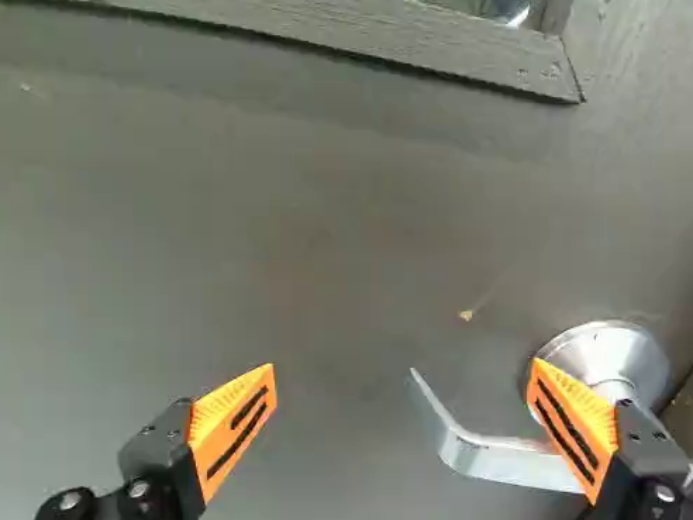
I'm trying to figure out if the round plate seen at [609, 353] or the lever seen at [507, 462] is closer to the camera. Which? The lever is closest.
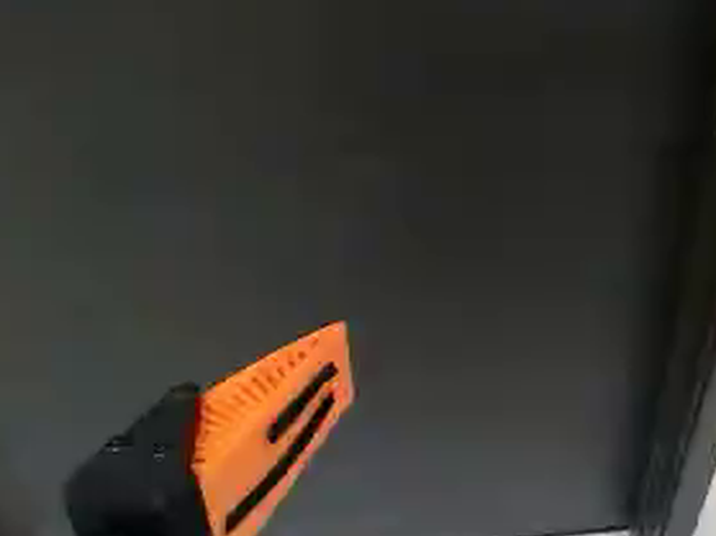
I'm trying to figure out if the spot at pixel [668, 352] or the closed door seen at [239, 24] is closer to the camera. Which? The closed door seen at [239, 24] is closest.
